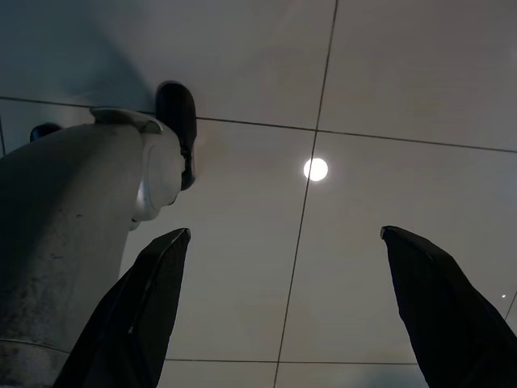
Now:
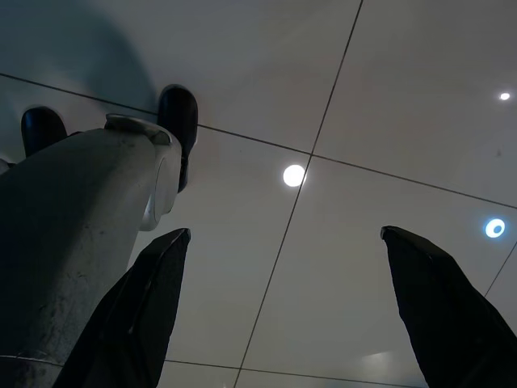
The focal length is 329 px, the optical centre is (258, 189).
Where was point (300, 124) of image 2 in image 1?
[301, 101]
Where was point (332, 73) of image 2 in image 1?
[325, 44]
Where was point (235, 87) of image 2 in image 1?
[228, 74]
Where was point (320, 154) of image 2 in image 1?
[325, 129]
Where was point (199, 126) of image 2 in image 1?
[198, 119]
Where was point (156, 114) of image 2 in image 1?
[154, 113]
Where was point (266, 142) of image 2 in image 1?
[268, 126]
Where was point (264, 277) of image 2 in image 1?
[288, 265]
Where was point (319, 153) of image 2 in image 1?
[324, 128]
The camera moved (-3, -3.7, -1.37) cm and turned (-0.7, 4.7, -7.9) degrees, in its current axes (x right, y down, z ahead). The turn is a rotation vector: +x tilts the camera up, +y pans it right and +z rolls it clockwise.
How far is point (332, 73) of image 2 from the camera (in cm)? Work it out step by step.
Match in image 1: (325, 44)
Lens distortion: small
Corrected for the turn = (325, 44) rotated by (0.7, -4.7, 7.9) degrees = (317, 50)
Disparity in y = 50 - 73 = -23 px
Pixels from centre = 50 - 189 = -139 px
Depth = (focal length * move down - pixels from centre * move ahead) / disparity = (329 * (-3.7) - (-139) * (-1.37)) / (-23) = (-1217.3 - 190.43) / (-23) = -1407.73 / (-23) = 61.2 cm
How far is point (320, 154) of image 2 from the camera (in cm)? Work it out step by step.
Match in image 1: (325, 129)
Lens distortion: small
Corrected for the turn = (325, 129) rotated by (0.7, -4.7, 7.9) degrees = (305, 134)
Disparity in y = 134 - 154 = -20 px
Pixels from centre = 134 - 189 = -55 px
Depth = (focal length * move down - pixels from centre * move ahead) / disparity = (329 * (-3.7) - (-55) * (-1.37)) / (-20) = (-1217.3 - 75.35) / (-20) = -1292.65 / (-20) = 64.6 cm
